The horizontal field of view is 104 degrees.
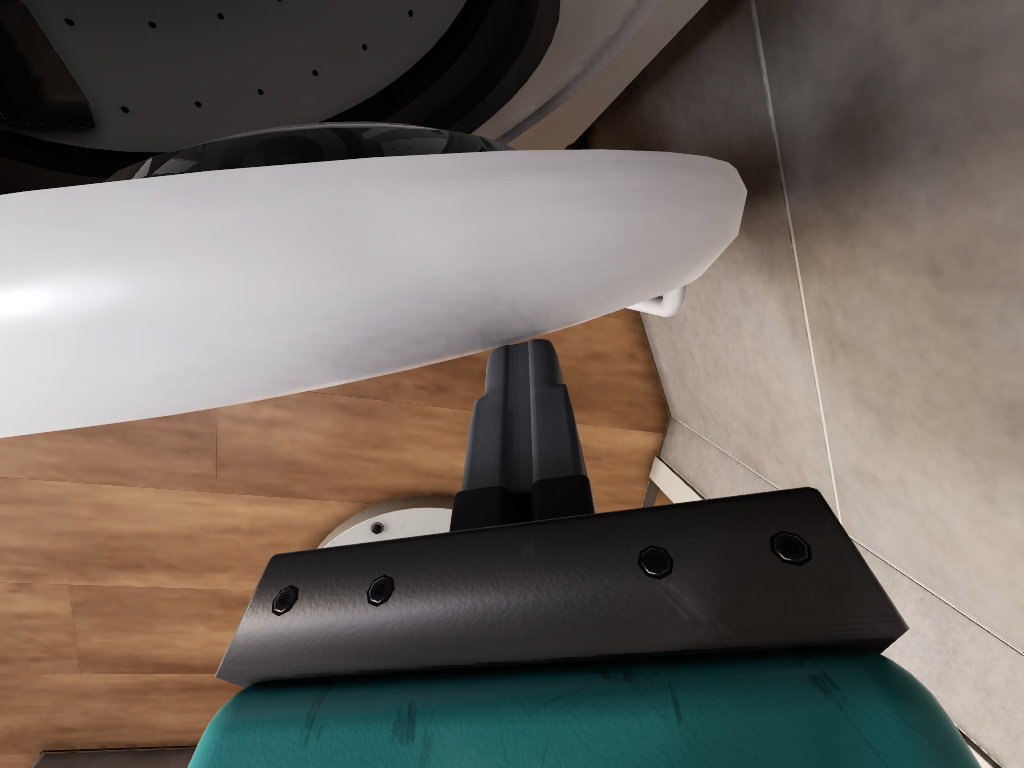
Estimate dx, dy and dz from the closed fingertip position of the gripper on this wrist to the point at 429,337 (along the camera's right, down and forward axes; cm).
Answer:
(-2.5, -1.1, -4.3)

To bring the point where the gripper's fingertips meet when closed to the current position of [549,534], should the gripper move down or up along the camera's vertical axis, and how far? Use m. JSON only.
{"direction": "down", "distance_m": 0.023}

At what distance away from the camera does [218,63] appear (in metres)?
0.409

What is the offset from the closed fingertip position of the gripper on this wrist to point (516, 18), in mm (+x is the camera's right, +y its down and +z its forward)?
(-4, -254, 145)

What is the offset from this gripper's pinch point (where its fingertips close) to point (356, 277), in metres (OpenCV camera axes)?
(-0.035, -0.020, -0.059)

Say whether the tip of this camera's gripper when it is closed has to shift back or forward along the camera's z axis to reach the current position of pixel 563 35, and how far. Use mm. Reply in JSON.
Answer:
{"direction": "forward", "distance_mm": 124}

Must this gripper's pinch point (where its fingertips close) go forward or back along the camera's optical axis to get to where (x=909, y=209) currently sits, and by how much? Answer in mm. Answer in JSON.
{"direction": "forward", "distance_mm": 143}

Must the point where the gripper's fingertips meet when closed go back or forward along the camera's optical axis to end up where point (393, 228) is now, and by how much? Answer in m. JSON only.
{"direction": "back", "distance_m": 0.060}

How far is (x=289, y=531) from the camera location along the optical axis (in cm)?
81.7

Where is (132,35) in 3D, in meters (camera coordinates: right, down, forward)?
(-0.355, -0.326, 0.373)

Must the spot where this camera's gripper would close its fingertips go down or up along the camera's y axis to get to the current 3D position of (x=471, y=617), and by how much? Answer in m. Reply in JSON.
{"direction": "down", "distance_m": 0.033}

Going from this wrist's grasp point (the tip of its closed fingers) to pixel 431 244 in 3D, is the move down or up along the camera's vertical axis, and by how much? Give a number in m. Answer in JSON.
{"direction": "up", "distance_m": 0.027}

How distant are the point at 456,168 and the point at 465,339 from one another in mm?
36

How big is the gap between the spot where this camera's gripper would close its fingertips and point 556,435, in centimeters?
4.5

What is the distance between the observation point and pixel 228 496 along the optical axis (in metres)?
0.779

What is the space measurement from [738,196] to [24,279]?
179 mm

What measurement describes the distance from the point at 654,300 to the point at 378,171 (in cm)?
25.3

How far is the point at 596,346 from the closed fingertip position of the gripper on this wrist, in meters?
0.694

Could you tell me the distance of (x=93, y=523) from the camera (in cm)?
75.6

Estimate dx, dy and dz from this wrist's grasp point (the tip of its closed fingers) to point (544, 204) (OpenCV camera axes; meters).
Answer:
(0.000, -0.038, -0.049)
